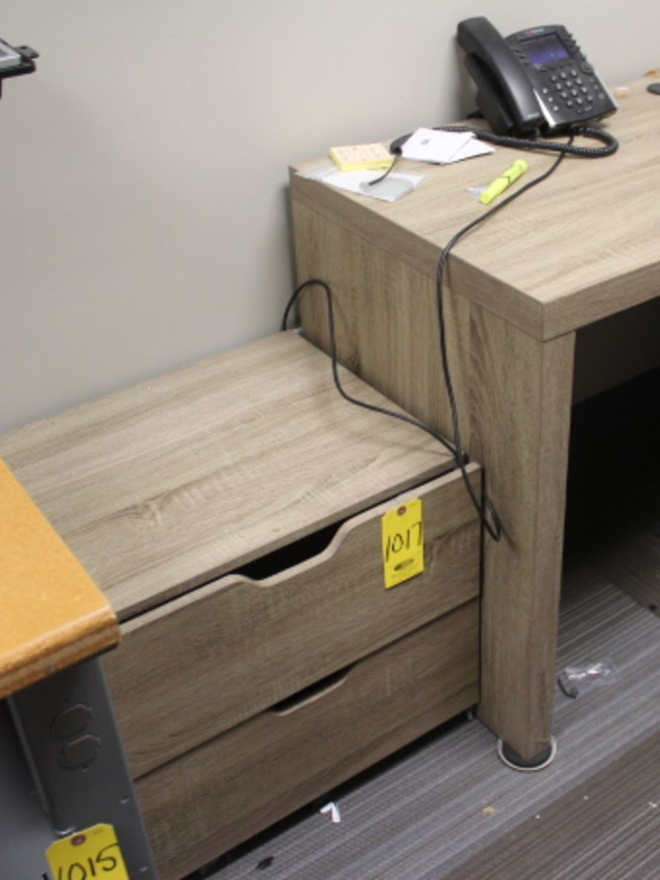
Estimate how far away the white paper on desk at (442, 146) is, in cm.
150.9
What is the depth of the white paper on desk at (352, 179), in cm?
140.9
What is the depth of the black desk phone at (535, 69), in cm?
155.7
